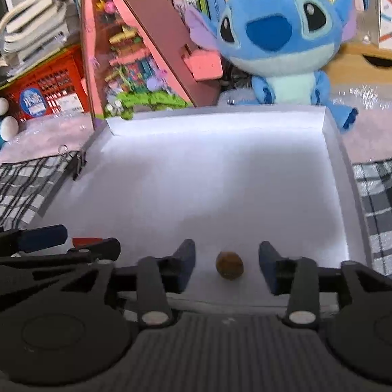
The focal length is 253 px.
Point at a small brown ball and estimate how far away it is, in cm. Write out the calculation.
Location: (229, 264)
Edge pixels: (215, 266), (243, 266)
Apparent size = 243 − 215 = 28 px
True size ≈ 2.0 cm
Depth = focal length × true size ÷ apparent size = 253 × 2.0 ÷ 28 = 18.1 cm
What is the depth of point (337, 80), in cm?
32.9
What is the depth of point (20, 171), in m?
0.316
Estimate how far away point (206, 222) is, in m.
0.214
